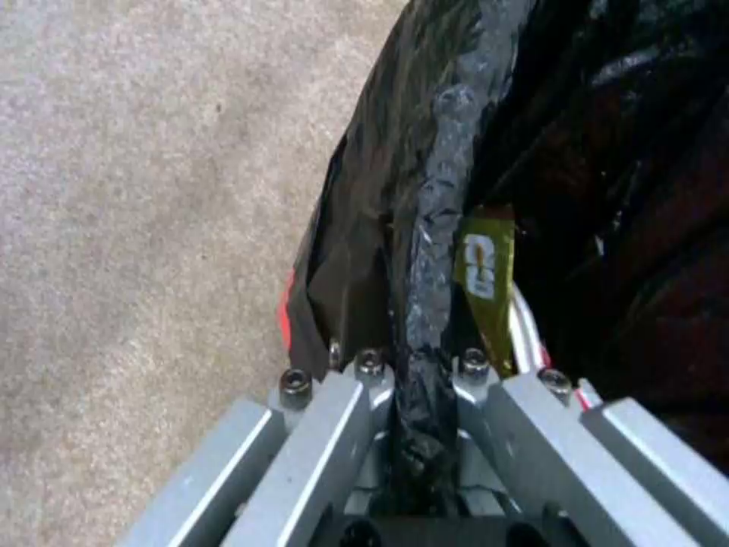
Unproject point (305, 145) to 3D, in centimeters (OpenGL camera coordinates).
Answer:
(-5.8, 9.4, -36.5)

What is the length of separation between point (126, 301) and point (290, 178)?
0.158 metres

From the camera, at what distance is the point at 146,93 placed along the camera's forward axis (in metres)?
0.324

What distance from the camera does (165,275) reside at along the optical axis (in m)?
0.302

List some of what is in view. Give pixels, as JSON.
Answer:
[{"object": "gold wrapper", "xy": [484, 274]}, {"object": "black bag", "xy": [432, 229]}]

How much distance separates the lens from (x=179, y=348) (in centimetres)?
29.5

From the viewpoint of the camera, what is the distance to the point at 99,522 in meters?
0.257

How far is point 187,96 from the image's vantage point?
33.6cm

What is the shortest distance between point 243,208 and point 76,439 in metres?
0.179

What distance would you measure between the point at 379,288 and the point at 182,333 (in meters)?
0.241

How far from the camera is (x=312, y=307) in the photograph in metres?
0.147

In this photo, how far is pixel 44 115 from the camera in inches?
11.59

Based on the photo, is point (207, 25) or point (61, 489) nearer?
point (61, 489)

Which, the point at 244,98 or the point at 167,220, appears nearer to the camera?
the point at 167,220

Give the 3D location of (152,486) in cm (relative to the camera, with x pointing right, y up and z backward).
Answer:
(-15.6, -11.8, -27.2)

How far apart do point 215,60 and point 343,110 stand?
12.8cm

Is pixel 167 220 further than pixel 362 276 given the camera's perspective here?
Yes

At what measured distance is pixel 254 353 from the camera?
1.025 ft
